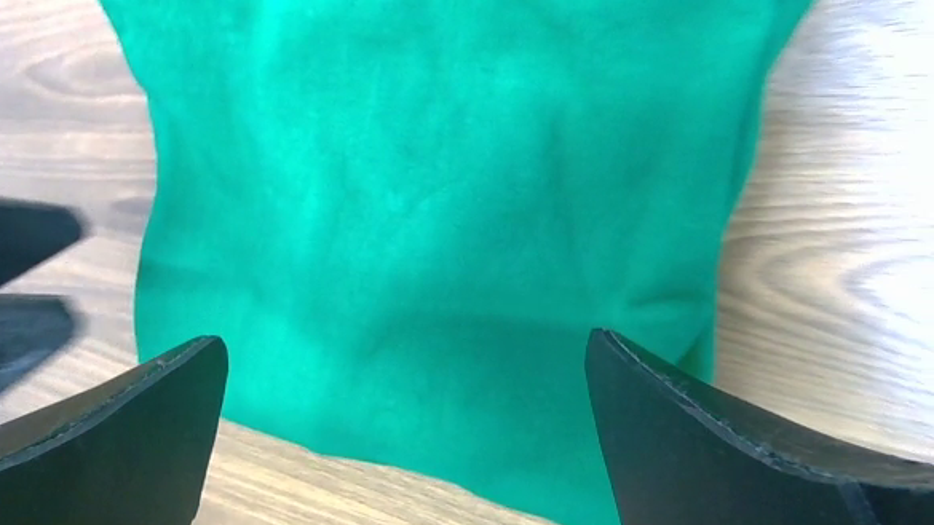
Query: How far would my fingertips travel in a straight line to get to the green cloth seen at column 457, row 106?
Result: 8 centimetres.
